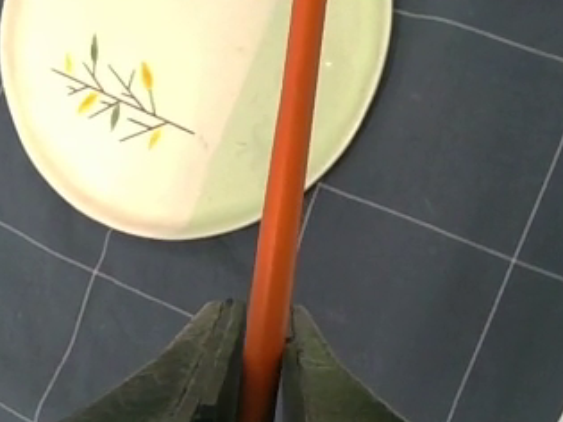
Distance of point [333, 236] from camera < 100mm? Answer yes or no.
no
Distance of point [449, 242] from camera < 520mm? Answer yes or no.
yes
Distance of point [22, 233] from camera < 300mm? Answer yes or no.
no
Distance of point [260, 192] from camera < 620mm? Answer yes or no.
yes
